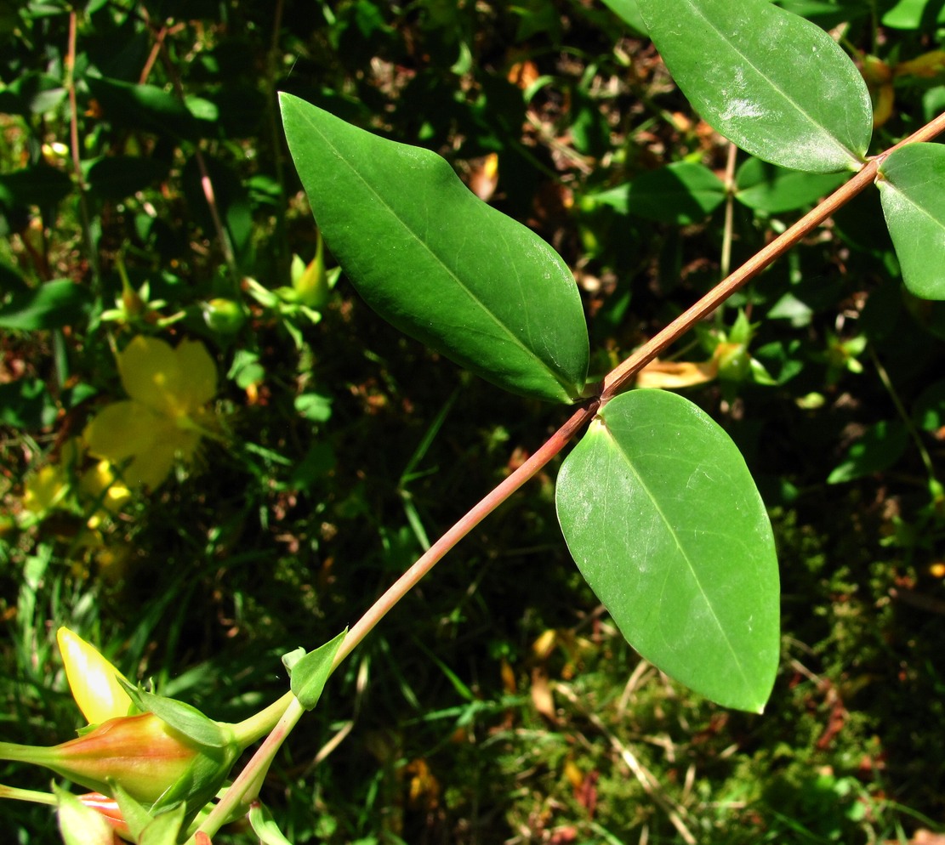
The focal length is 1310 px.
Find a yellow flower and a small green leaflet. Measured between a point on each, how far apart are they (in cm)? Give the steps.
Yellow flower: at (154, 410), depth ~ 29.9 cm
Small green leaflet: at (440, 256), depth ~ 18.1 cm
Difference across the image ~ 7.1 cm
Depth difference = 29.9 - 18.1 = 11.8 cm
Straight-line distance = sqrt(difference across the image**2 + depth difference**2) = sqrt(7.1**2 + 11.8**2) = 13.8 cm
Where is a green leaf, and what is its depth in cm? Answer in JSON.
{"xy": [674, 543], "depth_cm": 17.2}
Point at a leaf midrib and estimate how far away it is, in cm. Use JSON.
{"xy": [441, 261], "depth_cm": 18.1}
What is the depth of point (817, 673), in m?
0.345
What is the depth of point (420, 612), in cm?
34.8
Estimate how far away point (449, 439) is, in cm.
34.9
